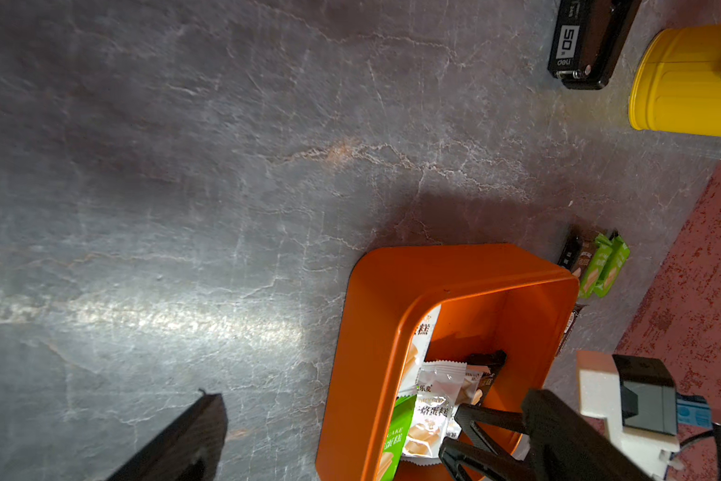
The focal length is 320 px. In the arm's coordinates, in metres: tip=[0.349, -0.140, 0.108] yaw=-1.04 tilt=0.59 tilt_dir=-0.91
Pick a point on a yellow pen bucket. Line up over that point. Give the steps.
Yellow pen bucket: at (717, 86)
Spot straight below the gripper: (277, 267)
Gap right in the picture: about 0.357 m
Gap up in the picture: about 0.083 m
Picture right, in the arm's axes = (cos(yaw), sin(yaw)) = (cos(-1.04), sin(-1.04)) = (0.506, -0.862)
Picture up, in the arm's axes = (-sin(yaw), cos(yaw)) = (0.862, 0.506)
Move = gap right * picture right + gap up * picture up = 0.357 * (0.506, -0.862) + 0.083 * (0.862, 0.506) = (0.252, -0.266) m
New position = tip + move = (0.349, -0.140) + (0.252, -0.266) = (0.601, -0.406) m
Length of the move = sqrt(0.252^2 + (-0.266)^2) = 0.366 m
Already lined up (within 0.02 m)? 0.366 >= 0.02, so no
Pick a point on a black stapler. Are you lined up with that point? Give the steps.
Black stapler: at (597, 18)
Spot straight below the gripper: (277, 267)
Gap right in the picture: about 0.220 m
Gap up in the picture: about 0.122 m
Picture right, in the arm's axes = (cos(yaw), sin(yaw)) = (cos(-1.04), sin(-1.04)) = (0.506, -0.862)
Picture up, in the arm's axes = (-sin(yaw), cos(yaw)) = (0.862, 0.506)
Move = gap right * picture right + gap up * picture up = 0.220 * (0.506, -0.862) + 0.122 * (0.862, 0.506) = (0.216, -0.128) m
New position = tip + move = (0.349, -0.140) + (0.216, -0.128) = (0.565, -0.268) m
Length of the move = sqrt(0.216^2 + (-0.128)^2) = 0.251 m
Lined up (within 0.02 m)? 0.251 >= 0.02, so no
